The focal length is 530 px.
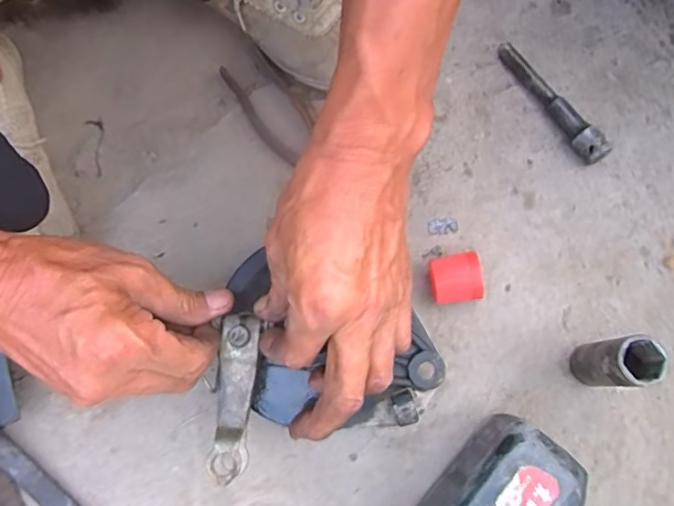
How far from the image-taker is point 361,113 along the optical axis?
258mm

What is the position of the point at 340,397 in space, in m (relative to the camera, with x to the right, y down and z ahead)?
(0.002, 0.076, 0.282)

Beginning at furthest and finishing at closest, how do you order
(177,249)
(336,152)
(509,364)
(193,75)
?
1. (193,75)
2. (177,249)
3. (509,364)
4. (336,152)

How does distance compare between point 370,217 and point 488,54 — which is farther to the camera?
point 488,54

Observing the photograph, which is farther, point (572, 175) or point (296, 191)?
point (572, 175)

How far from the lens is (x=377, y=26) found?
0.806 ft

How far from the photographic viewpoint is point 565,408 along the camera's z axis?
364mm

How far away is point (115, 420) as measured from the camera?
1.280ft

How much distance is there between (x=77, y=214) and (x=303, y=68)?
8.45 inches

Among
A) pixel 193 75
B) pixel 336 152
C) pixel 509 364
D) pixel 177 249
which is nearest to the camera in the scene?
pixel 336 152

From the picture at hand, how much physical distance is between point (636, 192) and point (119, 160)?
1.363 feet

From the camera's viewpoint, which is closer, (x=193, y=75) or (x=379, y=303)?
(x=379, y=303)

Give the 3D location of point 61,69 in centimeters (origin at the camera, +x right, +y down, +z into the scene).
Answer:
(-23.4, -15.7, 46.0)

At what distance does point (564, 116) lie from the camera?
0.408 meters

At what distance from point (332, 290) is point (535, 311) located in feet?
0.644

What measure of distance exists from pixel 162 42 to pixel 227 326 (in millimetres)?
280

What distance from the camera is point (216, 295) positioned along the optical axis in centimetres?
33.8

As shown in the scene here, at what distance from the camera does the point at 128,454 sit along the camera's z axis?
0.382 metres

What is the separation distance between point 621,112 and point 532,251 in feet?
0.466

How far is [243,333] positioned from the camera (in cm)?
33.2

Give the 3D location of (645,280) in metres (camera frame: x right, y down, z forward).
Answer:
(0.231, 0.020, 0.386)

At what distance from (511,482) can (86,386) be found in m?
0.232

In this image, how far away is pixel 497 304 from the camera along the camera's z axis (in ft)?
1.275
